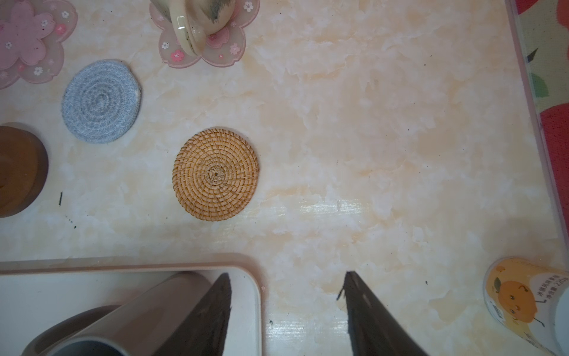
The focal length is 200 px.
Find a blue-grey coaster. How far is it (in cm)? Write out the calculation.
Position in the image: (101, 97)
Opposite edges: (66, 125), (136, 80)
Size in pixels = √((136 - 66)² + (125 - 80)²) = 83 px
True size ≈ 10.5 cm
Distance = focal length × true size / size in pixels = 200 × 10.5 / 83 = 25.3 cm
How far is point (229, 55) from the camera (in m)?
0.27
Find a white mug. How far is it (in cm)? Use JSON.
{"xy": [198, 17], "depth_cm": 22.0}
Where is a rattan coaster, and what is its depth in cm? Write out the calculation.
Position in the image: (216, 165)
Opposite edges: (190, 213), (240, 136)
Size in pixels = √((240 - 190)² + (213 - 136)²) = 92 px
True size ≈ 10.7 cm
Distance = focal length × true size / size in pixels = 200 × 10.7 / 92 = 23.3 cm
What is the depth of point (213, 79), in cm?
27.0
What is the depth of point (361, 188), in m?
0.24
